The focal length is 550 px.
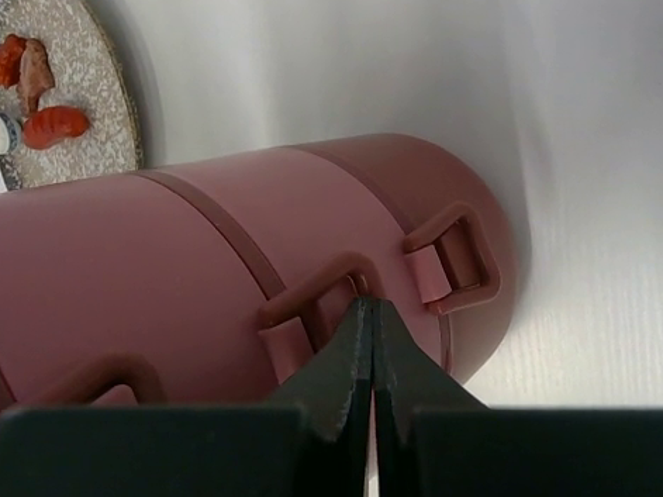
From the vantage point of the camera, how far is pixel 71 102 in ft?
1.65

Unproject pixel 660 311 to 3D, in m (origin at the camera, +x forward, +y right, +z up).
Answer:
(0.236, 0.148, -0.029)

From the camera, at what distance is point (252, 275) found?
142 mm

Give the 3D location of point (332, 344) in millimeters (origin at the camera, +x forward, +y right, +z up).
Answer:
(106, 0, -18)

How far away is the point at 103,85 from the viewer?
0.46 metres

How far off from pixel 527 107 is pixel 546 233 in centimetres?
6.1

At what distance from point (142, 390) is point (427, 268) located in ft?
0.33

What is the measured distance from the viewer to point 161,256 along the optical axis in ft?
0.44

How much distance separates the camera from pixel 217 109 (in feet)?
1.28

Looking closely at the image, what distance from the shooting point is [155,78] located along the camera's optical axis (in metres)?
0.43

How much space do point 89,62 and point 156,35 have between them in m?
0.09

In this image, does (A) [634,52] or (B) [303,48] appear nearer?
(A) [634,52]

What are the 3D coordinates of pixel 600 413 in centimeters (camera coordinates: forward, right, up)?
(3.3, 1.7, -1.0)

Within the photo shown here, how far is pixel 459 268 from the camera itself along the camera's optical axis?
193 mm

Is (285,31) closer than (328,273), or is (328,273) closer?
(328,273)

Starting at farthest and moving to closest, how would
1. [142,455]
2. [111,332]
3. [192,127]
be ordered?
[192,127]
[111,332]
[142,455]

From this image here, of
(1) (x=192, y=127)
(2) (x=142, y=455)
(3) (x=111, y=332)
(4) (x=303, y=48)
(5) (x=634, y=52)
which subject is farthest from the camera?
(1) (x=192, y=127)

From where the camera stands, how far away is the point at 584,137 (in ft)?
0.78

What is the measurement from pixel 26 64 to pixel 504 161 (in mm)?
459

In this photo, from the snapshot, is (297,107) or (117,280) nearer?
(117,280)

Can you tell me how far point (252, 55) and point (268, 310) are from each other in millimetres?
262

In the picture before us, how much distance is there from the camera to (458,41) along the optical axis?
0.869 feet

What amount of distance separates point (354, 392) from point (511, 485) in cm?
5.4
